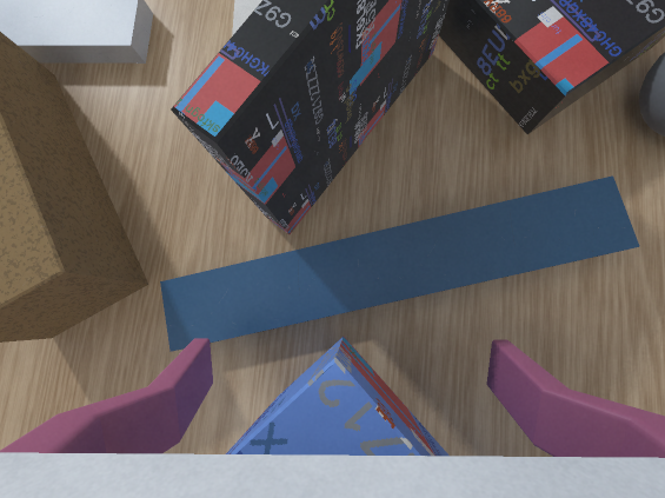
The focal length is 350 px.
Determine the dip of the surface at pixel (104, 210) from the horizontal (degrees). 90
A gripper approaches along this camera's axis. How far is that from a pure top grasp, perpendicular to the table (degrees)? 11
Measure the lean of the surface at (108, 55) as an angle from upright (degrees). 0
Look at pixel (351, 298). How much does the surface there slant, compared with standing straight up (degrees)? 90
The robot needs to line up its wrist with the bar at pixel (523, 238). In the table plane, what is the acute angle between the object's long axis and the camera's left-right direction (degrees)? 13
